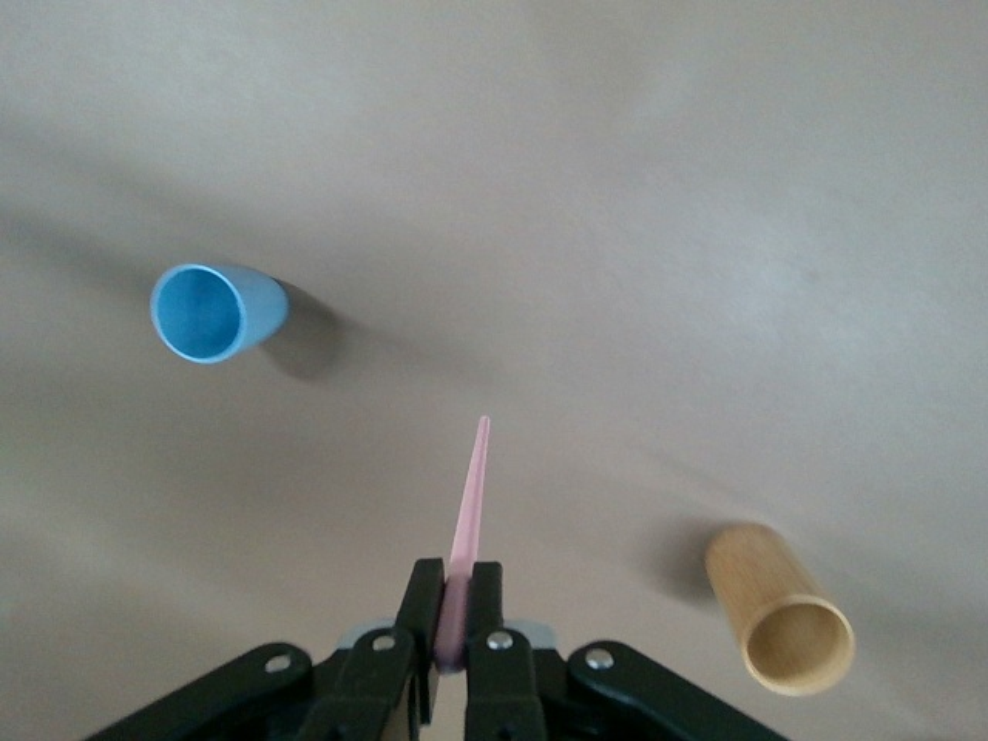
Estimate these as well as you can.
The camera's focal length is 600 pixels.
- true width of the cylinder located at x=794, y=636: 0.074 m
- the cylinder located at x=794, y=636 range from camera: 0.496 m
